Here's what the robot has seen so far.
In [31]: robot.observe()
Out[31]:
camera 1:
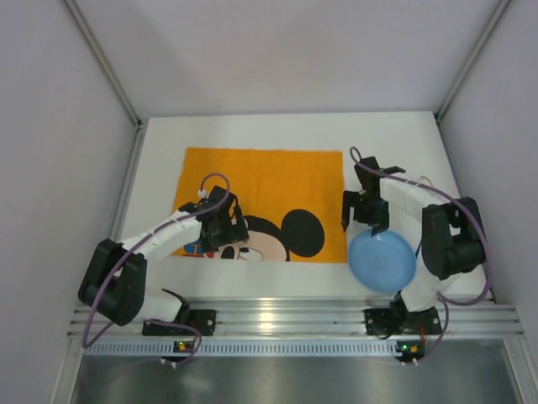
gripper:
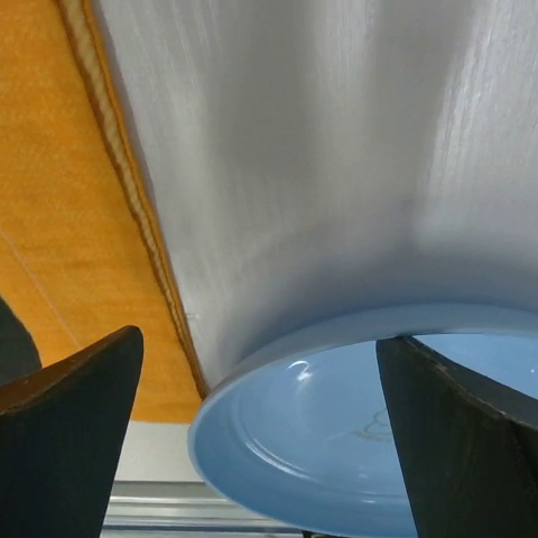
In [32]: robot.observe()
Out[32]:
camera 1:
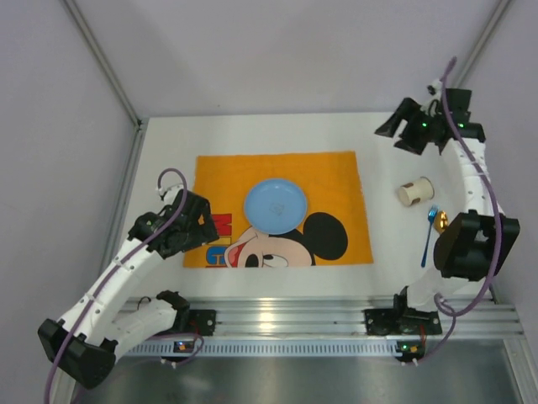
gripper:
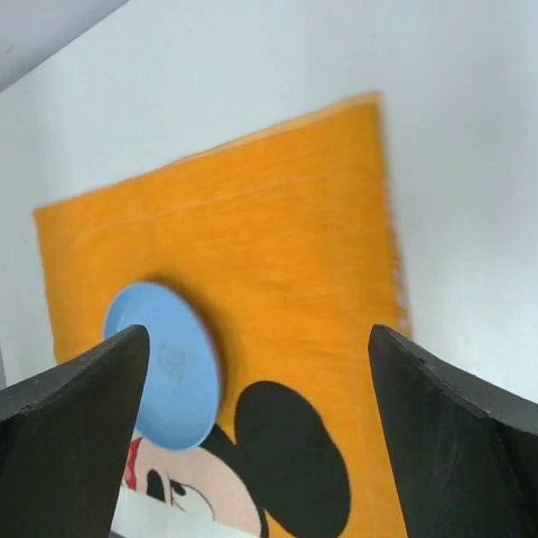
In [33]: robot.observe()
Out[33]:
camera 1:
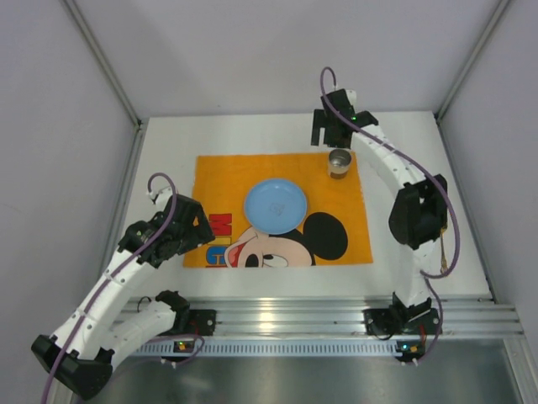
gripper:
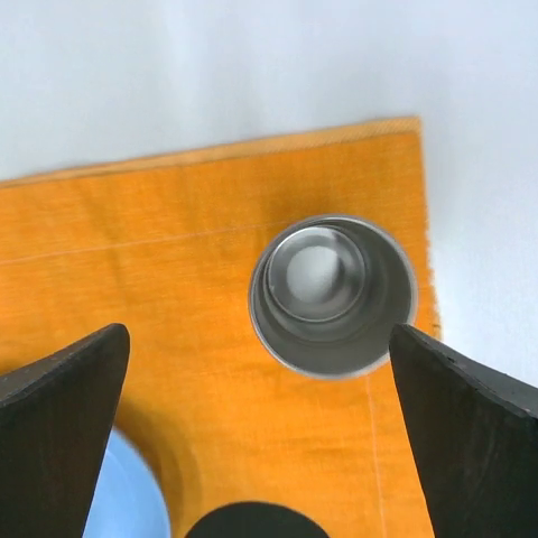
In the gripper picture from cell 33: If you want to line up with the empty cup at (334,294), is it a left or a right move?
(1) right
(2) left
1
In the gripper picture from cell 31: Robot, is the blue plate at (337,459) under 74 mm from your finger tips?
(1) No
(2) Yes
1
